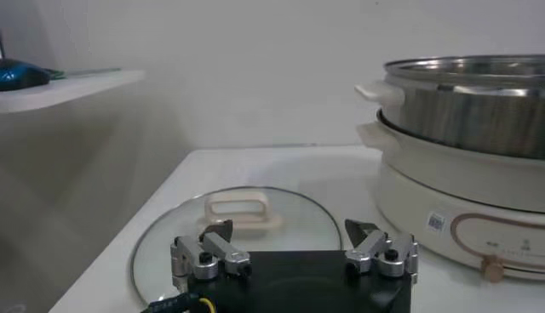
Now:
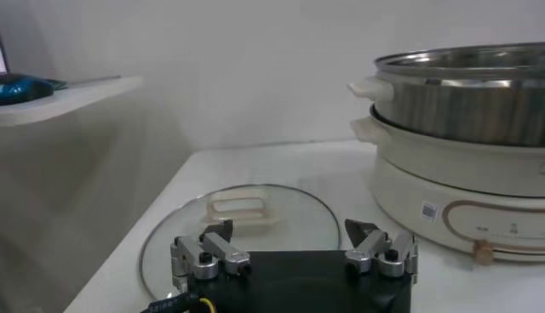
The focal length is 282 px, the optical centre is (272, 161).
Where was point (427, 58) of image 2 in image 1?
[438, 65]
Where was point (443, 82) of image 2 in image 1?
[455, 88]
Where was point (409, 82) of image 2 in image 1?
[420, 87]
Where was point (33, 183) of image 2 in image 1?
[25, 175]
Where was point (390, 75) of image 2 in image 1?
[401, 79]
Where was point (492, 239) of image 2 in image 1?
[503, 255]
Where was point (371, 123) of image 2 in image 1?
[378, 129]
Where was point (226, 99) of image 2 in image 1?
[228, 98]
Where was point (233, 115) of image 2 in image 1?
[234, 115]
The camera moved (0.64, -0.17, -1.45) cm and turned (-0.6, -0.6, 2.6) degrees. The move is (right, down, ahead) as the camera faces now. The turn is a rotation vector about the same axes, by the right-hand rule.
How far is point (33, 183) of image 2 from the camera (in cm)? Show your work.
Same point in image 1: (25, 175)
Lens distortion: small
With the camera's turn undone = (25, 175) rotated by (0.6, 0.6, -2.6) degrees = (31, 183)
Disparity in x = 31 − 33 = -2 px, too small to triangulate
Estimated depth ≈ 80.2 cm
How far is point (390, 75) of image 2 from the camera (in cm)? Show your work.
Same point in image 1: (401, 79)
Lens distortion: small
With the camera's turn undone = (401, 79) rotated by (0.6, 0.6, -2.6) degrees = (401, 69)
Disparity in x = 401 − 390 = 11 px
Pixels from centre = 401 − 272 = 129 px
Depth = (focal length × move right − pixels from centre × move ahead) ÷ disparity = (282 × 0.64 − 129 × (-1.45)) ÷ 11 = (180.48 − (-187.05)) ÷ 11 = 367.53 ÷ 11 = 33.4 cm
